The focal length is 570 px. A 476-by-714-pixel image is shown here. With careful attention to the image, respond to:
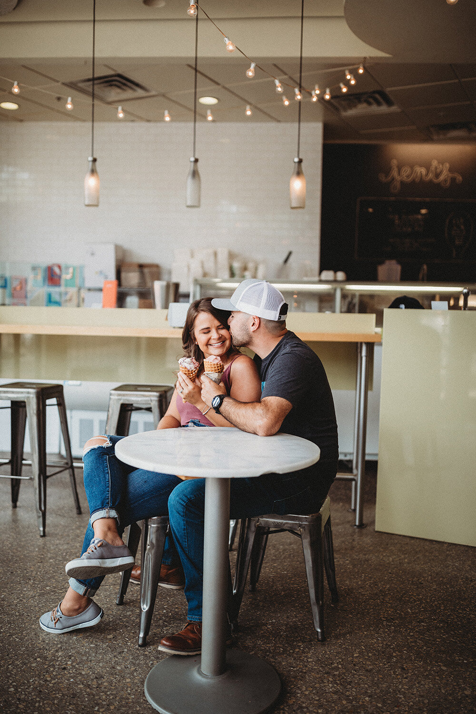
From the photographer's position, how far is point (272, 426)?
1.85m

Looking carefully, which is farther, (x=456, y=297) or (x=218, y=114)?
(x=218, y=114)

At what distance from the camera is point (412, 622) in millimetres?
2162

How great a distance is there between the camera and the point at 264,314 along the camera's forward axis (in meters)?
2.02

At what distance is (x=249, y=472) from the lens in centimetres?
143

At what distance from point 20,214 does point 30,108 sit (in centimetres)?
123

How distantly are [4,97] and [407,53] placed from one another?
13.6ft

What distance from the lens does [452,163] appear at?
684cm

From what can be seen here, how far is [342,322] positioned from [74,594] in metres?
2.50

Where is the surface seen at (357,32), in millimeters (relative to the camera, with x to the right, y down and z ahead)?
(859, -2342, 4082)

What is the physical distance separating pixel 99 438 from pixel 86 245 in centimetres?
500

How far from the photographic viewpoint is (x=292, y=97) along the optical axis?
5.66 metres

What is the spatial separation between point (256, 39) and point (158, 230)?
2599mm

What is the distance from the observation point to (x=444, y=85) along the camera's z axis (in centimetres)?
509

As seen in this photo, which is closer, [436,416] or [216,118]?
[436,416]

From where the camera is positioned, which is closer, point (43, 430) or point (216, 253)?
point (43, 430)

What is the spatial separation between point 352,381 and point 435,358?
2.84 feet

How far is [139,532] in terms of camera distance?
2.26 meters

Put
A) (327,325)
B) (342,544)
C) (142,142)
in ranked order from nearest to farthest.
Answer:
1. (342,544)
2. (327,325)
3. (142,142)

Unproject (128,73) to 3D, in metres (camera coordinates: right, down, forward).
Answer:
(-1.00, -2.59, 5.16)

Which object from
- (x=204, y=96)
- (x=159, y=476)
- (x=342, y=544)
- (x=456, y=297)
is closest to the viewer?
(x=159, y=476)

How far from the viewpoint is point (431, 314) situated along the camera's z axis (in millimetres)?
2984

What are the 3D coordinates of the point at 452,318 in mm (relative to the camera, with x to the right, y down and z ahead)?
(1121, -200, 2955)
